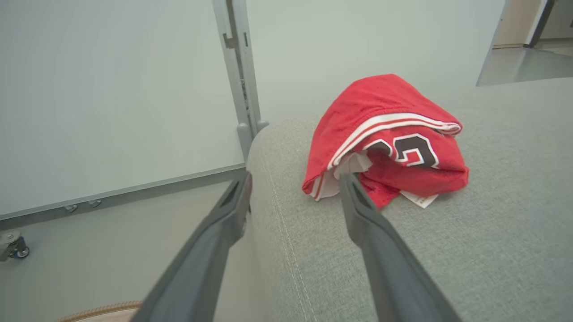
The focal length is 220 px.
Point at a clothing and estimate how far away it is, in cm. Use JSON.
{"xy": [385, 132], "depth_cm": 21.7}
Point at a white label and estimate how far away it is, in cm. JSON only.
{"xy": [422, 201], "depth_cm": 23.6}
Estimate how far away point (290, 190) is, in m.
0.304
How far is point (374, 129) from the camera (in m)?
0.215
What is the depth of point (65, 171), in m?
0.669
